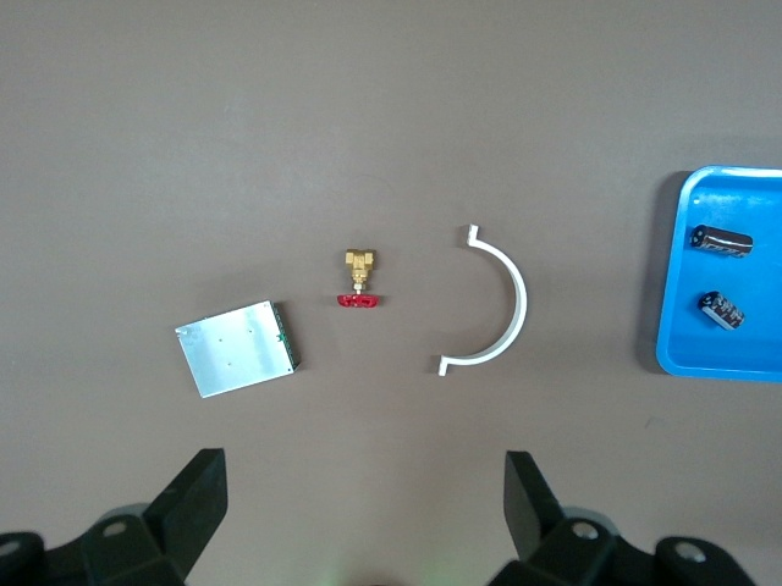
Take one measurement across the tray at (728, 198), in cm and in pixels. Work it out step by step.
Actual size ≈ 26.4 cm
Edge pixels: (719, 166), (719, 377)
Size in the image = 377 − 166 = 211 px
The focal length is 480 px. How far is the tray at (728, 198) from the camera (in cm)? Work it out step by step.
Distance from the camera = focal length × actual size / size in the image = 480 × 26.4 / 211 = 60.1 cm
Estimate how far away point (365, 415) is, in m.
0.655
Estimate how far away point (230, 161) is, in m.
0.603
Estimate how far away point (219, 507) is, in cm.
14.6
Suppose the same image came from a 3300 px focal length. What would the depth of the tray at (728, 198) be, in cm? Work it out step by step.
Distance from the camera = focal length × actual size / size in the image = 3300 × 26.4 / 211 = 412.9 cm
